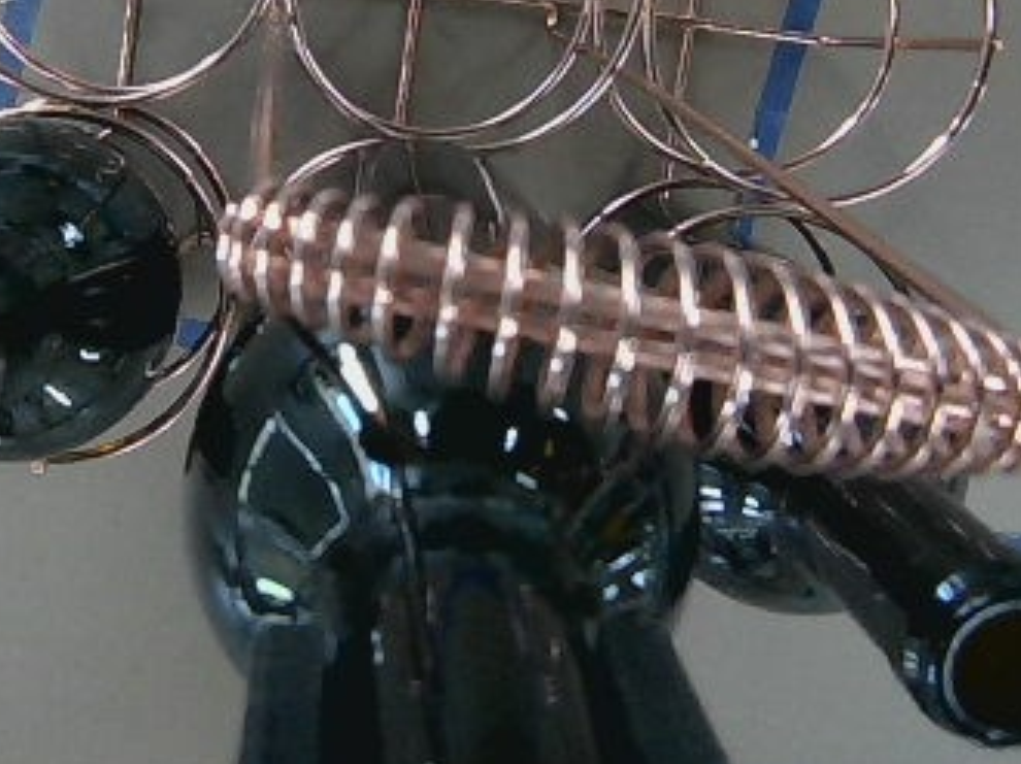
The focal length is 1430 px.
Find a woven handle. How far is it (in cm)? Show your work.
Position in the image: (685, 317)
Endpoints: (638, 432), (691, 244)
Span in pixels = sqrt((691 - 638)^2 + (432 - 244)^2) = 195 px
Physical span: about 2.0 cm
Depth = focal length * physical span / span in pixels = 1430 * 2.0 / 195 = 14.7 cm
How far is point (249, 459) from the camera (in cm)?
18.4
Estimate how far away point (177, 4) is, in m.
0.443
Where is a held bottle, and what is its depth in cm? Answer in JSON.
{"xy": [406, 493], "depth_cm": 16.5}
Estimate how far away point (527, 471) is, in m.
0.171
